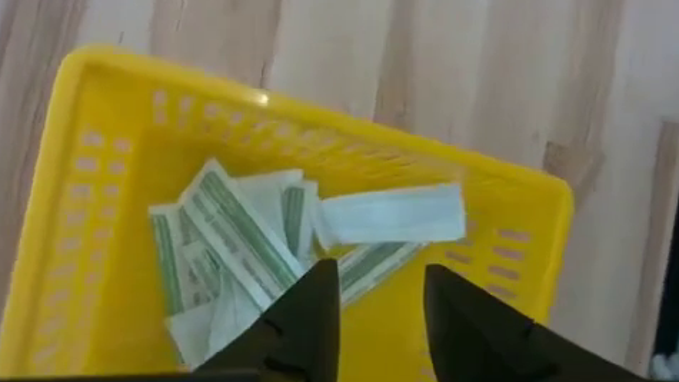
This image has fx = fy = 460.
Compared with the yellow tray at (100,99), the white strip packet sits to the right in the photo.
Vertical direction in the photo, the yellow tray at (100,99) to the white strip packet: down.
